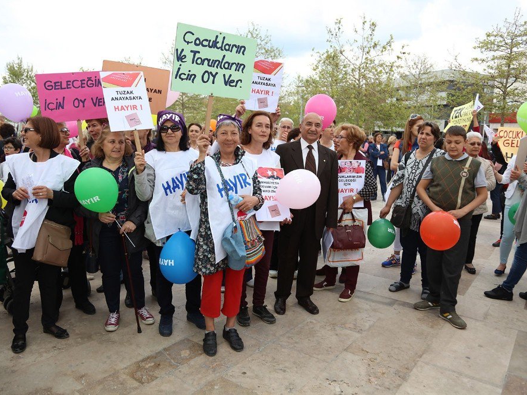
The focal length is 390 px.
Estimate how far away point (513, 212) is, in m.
5.418
